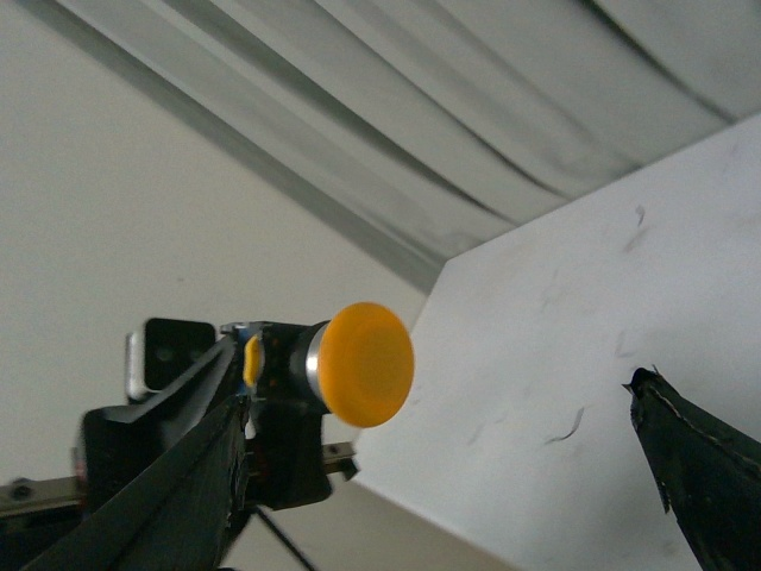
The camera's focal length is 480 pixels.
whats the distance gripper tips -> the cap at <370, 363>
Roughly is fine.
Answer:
4cm
